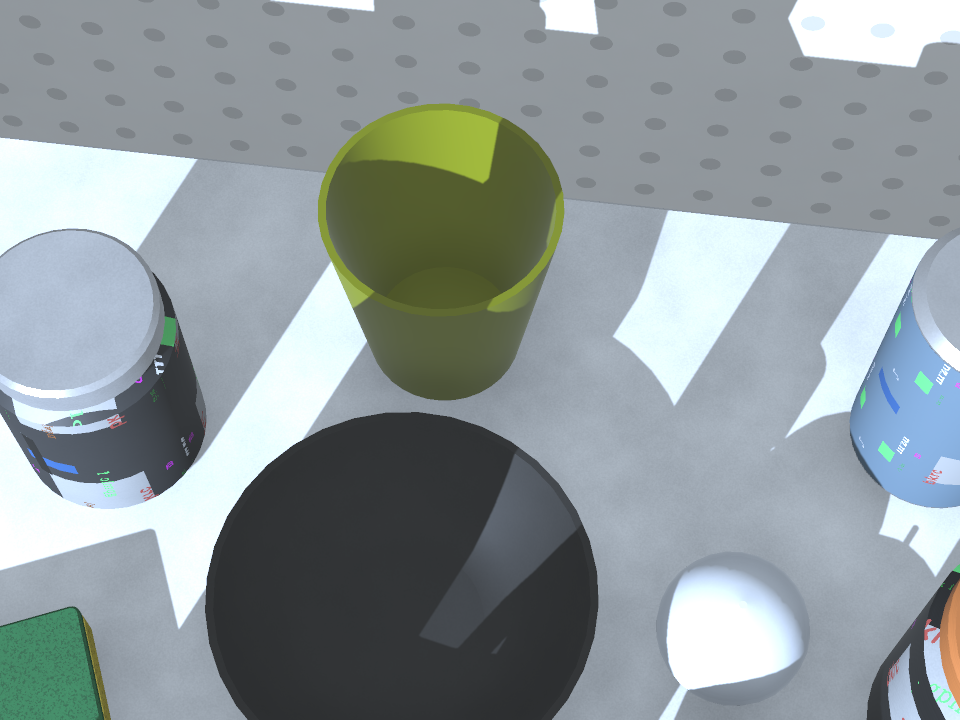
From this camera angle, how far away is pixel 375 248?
28.12 inches

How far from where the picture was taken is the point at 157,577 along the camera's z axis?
0.693 metres

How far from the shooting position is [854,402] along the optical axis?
28.14 inches

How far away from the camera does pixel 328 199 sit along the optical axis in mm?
652

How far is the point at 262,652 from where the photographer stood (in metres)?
0.661

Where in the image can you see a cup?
(442, 242)

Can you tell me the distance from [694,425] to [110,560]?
24.1 centimetres

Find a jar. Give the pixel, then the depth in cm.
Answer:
[95,370], 61.3 cm

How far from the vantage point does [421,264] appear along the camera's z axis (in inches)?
29.33

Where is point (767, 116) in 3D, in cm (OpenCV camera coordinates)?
(15.6, -13.2, 95.4)

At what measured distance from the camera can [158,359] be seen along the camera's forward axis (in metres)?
0.634

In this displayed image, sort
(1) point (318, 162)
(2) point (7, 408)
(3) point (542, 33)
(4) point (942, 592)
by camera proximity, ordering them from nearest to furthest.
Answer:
(4) point (942, 592) → (2) point (7, 408) → (3) point (542, 33) → (1) point (318, 162)

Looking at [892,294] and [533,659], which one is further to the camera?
[892,294]

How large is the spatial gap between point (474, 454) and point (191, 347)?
0.449ft

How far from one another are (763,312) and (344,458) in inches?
7.56

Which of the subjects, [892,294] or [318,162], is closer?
[892,294]

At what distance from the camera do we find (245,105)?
1.008 meters

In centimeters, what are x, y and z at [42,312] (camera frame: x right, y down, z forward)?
(-15.5, -1.7, 62.3)

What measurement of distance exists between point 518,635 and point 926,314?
196 mm
